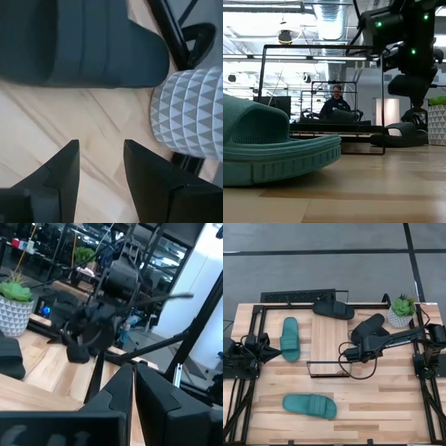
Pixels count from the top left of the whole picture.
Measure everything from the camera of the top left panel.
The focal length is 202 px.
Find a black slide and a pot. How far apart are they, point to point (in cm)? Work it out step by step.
Black slide: pixel (70, 43), depth ≈ 15.9 cm
Pot: pixel (209, 114), depth ≈ 24.2 cm
Gap in the image plane ≈ 17.3 cm
Depth gap = 24.2 - 15.9 = 8.3 cm
Distance = √(gap in the image plane² + depth gap²) = √(17.3² + 8.3²) = 19.2 cm
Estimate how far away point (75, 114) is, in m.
0.227
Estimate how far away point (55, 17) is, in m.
0.156
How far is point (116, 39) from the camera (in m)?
0.178
